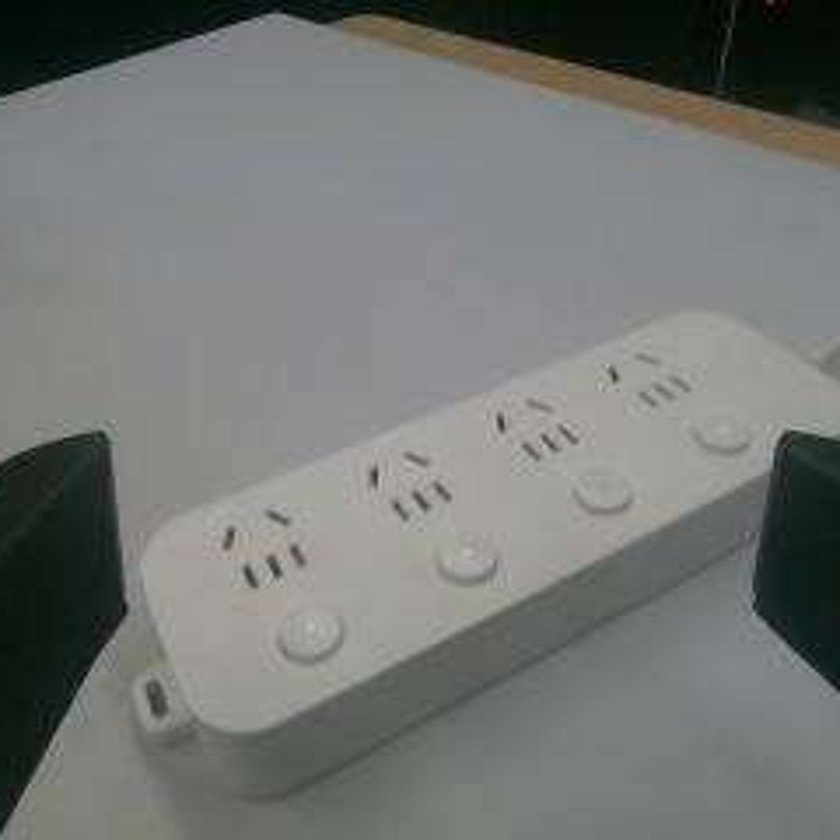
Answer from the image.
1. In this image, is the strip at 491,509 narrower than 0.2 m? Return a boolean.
true
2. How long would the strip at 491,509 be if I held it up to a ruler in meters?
0.213 m
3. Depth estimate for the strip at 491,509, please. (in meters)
0.197 m
